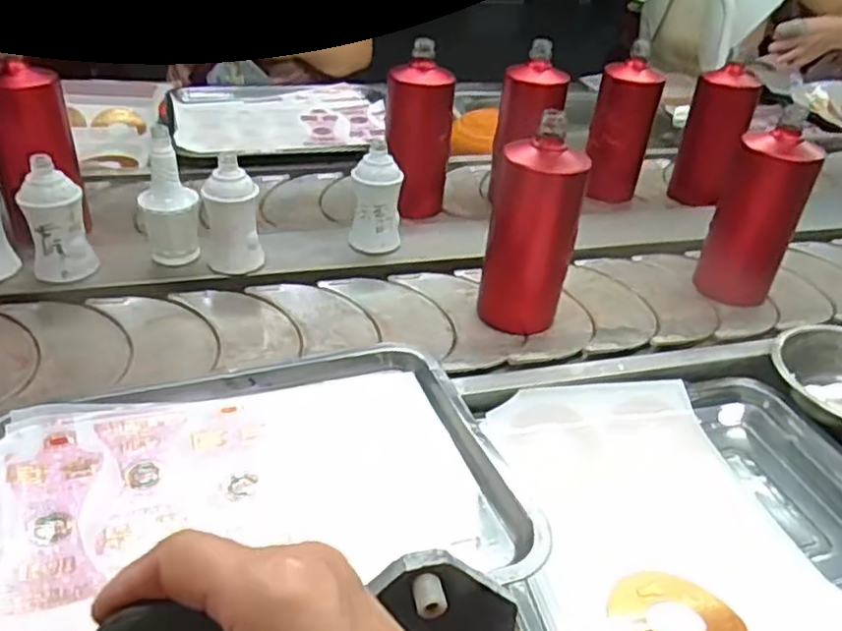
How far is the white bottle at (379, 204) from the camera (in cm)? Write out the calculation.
Opposite edges: (379, 138), (373, 255)
Real span ≈ 13.2 cm
Span in pixels = √((379 - 373)² + (255 - 138)²) = 117 px
Focal length ≈ 700 px
Distance = focal length × real span / span in pixels = 700 × 13.2 / 117 = 79.0 cm
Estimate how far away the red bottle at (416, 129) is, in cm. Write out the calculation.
Opposite edges: (421, 37), (421, 218)
Real span ≈ 23.4 cm
Span in pixels = 218 - 37 = 181 px
Distance = focal length × real span / span in pixels = 700 × 23.4 / 181 = 90.5 cm
